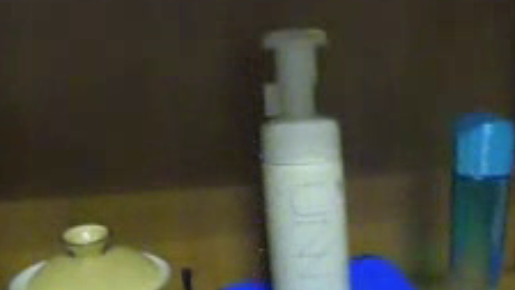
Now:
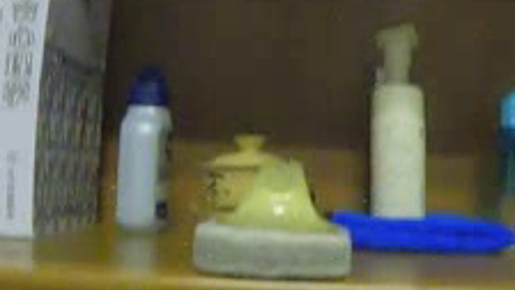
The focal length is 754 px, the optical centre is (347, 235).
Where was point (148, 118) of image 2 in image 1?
out of view
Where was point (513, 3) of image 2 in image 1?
out of view
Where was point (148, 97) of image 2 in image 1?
out of view
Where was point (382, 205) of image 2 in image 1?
out of view
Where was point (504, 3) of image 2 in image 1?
out of view
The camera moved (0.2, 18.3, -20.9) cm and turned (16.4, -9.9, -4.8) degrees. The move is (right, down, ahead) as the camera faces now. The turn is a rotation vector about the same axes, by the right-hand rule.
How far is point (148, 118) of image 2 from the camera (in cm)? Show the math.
Same point in image 1: out of view, so can't triangulate
Estimated depth ≈ 51.9 cm
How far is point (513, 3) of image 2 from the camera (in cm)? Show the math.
Same point in image 1: out of view, so can't triangulate
Estimated depth ≈ 66.7 cm
